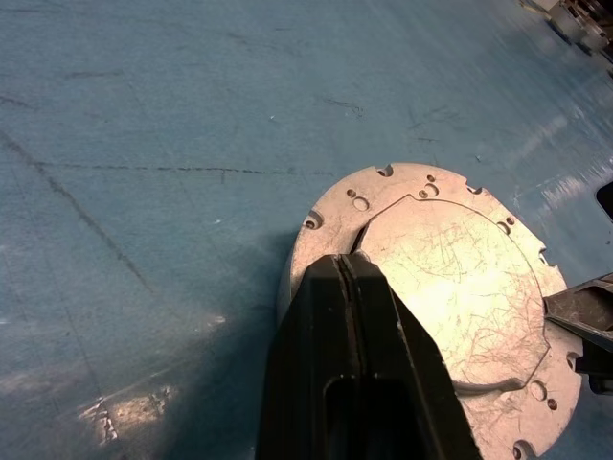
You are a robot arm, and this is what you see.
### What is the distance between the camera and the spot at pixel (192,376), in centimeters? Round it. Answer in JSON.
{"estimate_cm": 11}

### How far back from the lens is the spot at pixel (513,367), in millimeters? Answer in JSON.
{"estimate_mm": 104}

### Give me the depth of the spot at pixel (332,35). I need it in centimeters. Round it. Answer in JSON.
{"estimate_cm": 24}

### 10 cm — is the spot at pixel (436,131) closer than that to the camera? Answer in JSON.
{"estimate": false}

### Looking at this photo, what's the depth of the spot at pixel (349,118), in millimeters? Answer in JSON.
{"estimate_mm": 206}

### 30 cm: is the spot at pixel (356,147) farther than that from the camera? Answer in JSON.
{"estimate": false}

